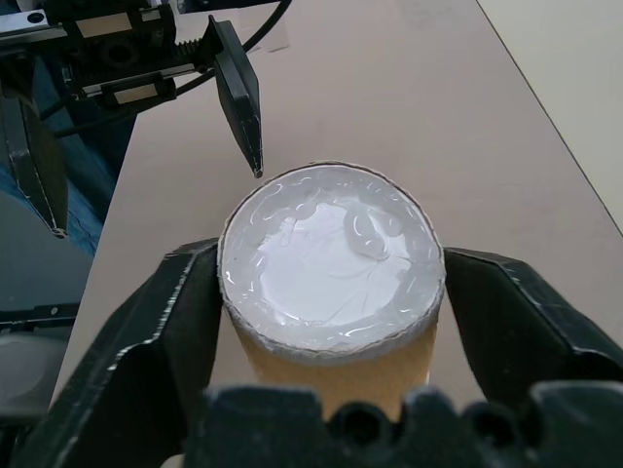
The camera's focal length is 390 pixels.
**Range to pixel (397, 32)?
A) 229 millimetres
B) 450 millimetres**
B)

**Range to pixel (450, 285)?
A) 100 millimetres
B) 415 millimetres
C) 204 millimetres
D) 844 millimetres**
A)

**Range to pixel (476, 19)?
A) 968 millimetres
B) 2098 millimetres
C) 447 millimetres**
C)

